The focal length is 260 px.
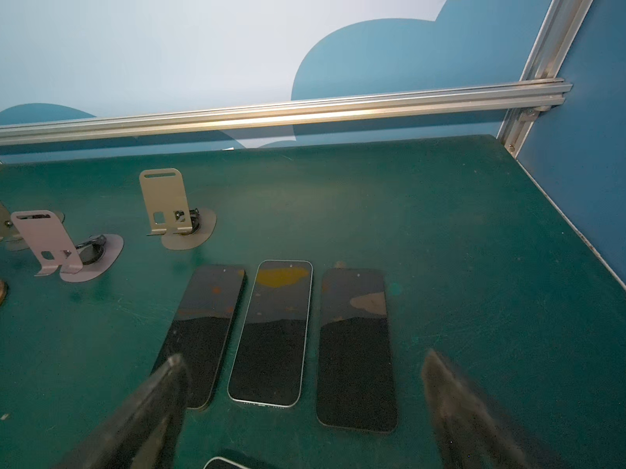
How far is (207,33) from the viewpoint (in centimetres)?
41.5

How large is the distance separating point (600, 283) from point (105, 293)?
58.5 cm

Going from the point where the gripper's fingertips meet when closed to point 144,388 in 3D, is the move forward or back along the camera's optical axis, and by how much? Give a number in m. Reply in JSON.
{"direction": "back", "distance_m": 0.023}

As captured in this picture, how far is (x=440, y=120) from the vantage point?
494mm

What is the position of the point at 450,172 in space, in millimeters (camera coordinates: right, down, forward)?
(226, -97, 441)

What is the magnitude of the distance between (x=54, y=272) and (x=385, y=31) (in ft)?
2.004

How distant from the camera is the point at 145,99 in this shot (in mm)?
495

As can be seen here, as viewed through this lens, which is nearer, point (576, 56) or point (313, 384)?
point (313, 384)

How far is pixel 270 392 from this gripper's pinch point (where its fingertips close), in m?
0.185

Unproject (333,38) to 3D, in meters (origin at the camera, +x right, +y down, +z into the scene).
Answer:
(0.034, -0.305, 0.417)

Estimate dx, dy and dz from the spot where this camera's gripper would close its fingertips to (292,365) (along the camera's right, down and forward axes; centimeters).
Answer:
(-1.6, 7.6, 17.0)

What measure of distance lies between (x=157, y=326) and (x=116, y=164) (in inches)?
16.97

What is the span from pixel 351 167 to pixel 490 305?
11.17 inches

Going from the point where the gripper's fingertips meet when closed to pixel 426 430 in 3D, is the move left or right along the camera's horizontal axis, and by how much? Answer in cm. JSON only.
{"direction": "right", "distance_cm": 9.8}

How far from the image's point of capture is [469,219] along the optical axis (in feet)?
1.225

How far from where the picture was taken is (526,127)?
483 millimetres

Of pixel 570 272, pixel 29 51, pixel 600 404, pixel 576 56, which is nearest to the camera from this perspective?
pixel 600 404

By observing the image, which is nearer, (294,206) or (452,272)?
(452,272)

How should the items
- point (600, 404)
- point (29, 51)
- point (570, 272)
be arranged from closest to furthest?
point (600, 404) → point (570, 272) → point (29, 51)

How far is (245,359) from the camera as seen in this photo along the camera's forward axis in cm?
27.4

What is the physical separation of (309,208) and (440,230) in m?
0.188

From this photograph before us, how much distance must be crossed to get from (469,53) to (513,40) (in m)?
0.063

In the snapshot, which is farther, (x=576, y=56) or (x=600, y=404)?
(x=576, y=56)

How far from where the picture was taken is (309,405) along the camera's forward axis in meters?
0.250

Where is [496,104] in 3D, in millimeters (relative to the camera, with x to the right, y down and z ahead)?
(298, -200, 430)

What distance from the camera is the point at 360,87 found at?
47.0cm

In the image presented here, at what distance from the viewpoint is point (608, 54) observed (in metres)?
0.345
